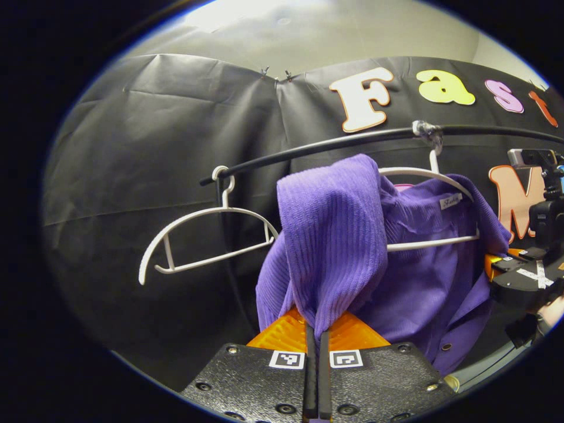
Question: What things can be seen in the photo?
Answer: There is a gripper, a garment, two hangers on a rail, a dark backdrop, some colorful letters and part of another device on the right.

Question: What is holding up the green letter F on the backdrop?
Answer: The letter F isn't green; it is a pale pinkish color with an orange edge, and what holds it up can't be seen.

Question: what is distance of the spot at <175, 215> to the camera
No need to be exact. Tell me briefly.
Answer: Looks like 408 millimeters.

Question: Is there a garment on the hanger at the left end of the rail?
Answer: No, the hanger at the left end is empty.

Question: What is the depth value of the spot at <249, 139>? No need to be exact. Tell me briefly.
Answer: The depth is 604 millimeters.

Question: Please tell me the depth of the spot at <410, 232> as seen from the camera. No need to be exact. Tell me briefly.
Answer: Looks like 190 millimeters.

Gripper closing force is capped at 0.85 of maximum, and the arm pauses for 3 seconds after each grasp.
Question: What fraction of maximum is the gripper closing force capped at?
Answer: The gripper closing force is capped at 0.85 of maximum.

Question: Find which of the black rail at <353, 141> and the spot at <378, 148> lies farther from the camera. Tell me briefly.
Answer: The spot at <378, 148> sits farther back.

